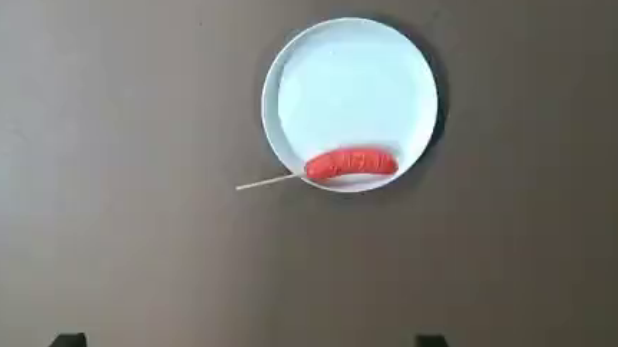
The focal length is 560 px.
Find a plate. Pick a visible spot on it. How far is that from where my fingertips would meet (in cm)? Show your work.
Where the fingertips would meet: at (255, 340), depth ≈ 15.6 cm
Plate: at (352, 93), depth ≈ 59.2 cm
Ahead = object depth - fingertip depth = 59.2 - 15.6 = 43.6 cm
Right of the fingertips ≈ 7.9 cm
Down from the fingertips ≈ -11.0 cm
Distance = √(ahead² + right² + down²) = √(43.6² + 7.9² + (-11.0)²) = 45.7 cm
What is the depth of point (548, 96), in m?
0.586
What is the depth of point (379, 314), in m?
0.643
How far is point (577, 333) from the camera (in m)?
0.634
